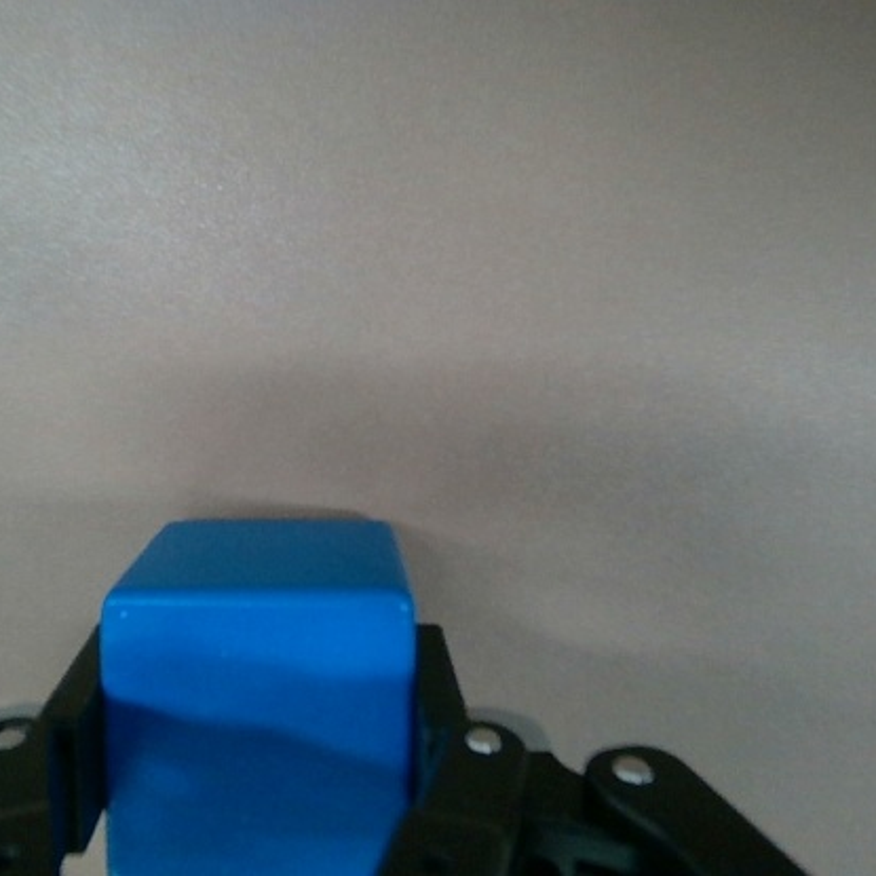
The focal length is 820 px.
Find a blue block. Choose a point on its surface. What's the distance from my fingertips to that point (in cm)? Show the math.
Where the fingertips would meet: at (274, 670), depth ~ 16.4 cm
Blue block: at (260, 638), depth ~ 13.0 cm
Ahead = object depth - fingertip depth = 13.0 - 16.4 = -3.4 cm
Right of the fingertips ~ 0.0 cm
Down from the fingertips ~ -1.7 cm
Distance = sqrt(ahead**2 + right**2 + down**2) = sqrt((-3.4)**2 + 0.0**2 + (-1.7)**2) = 3.8 cm
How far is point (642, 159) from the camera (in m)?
0.17
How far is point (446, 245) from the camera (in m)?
0.17
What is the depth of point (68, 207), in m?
0.17
